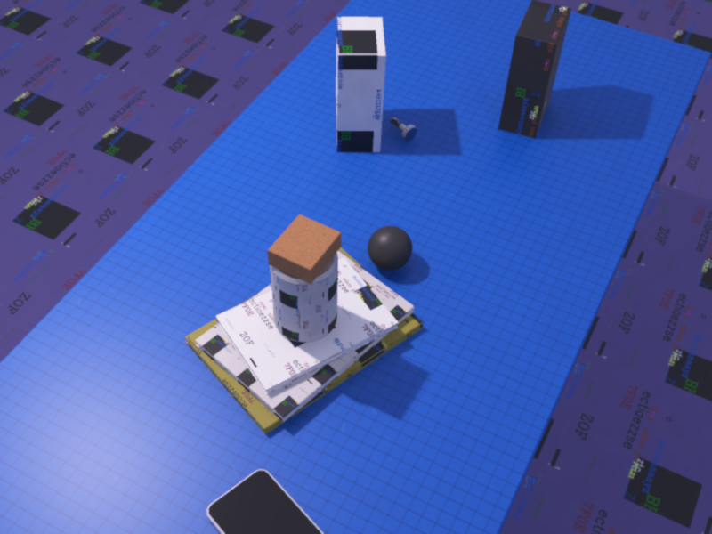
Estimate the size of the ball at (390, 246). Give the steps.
Physical span ≈ 5.5 cm
Opposite edges: (374, 263), (405, 232)
Apparent span = √((405 − 374)² + (263 − 232)²) = 44 px
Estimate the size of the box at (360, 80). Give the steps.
Physical span ≈ 18.6 cm
Opposite edges: (360, 152), (361, 17)
Apparent span = √((361 − 360)² + (152 − 17)²) = 135 px
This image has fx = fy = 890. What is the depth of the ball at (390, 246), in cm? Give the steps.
Depth = focal length × physical span ÷ apparent span = 890 × 5.5 ÷ 44 = 111.2 cm
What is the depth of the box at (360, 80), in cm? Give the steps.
Depth = focal length × physical span ÷ apparent span = 890 × 18.6 ÷ 135 = 122.6 cm
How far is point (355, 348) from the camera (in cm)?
103.1
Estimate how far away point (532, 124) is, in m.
1.300
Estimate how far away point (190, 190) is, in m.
1.227
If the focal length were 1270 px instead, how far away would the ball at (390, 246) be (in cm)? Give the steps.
Depth = focal length × physical span ÷ apparent span = 1270 × 5.5 ÷ 44 = 158.8 cm
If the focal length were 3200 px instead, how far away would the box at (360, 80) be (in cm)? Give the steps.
Depth = focal length × physical span ÷ apparent span = 3200 × 18.6 ÷ 135 = 440.9 cm
